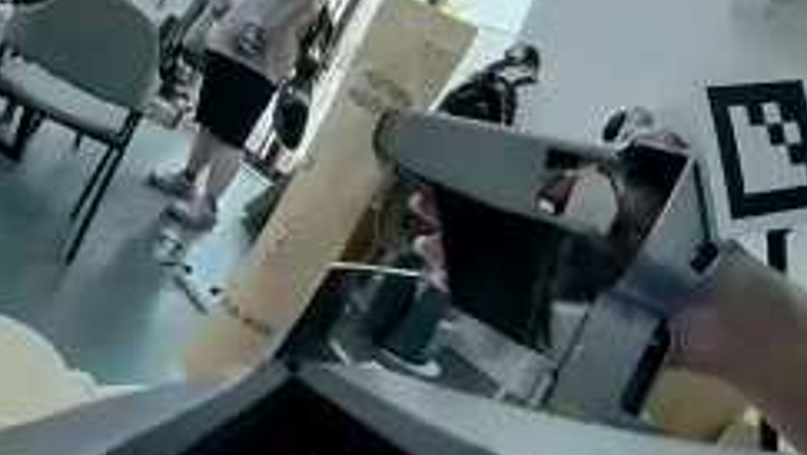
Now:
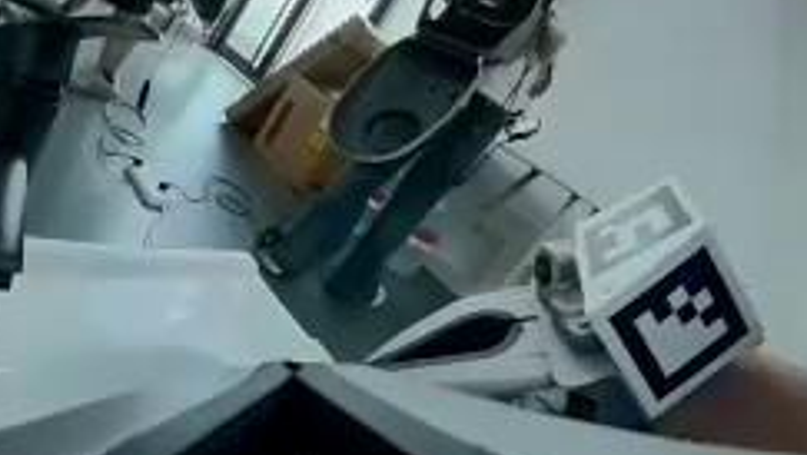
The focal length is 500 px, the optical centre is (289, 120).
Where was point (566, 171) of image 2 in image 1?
hidden
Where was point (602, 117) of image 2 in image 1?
hidden
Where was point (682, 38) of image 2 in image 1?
[664, 109]
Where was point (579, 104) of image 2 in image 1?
hidden
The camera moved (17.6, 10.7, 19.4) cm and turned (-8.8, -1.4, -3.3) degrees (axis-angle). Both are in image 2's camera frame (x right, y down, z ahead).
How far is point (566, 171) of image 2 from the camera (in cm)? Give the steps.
In image 1: hidden, so can't triangulate
Depth ~ 236.6 cm
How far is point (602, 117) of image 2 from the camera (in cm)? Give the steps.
In image 1: hidden, so can't triangulate
Depth ~ 229.8 cm
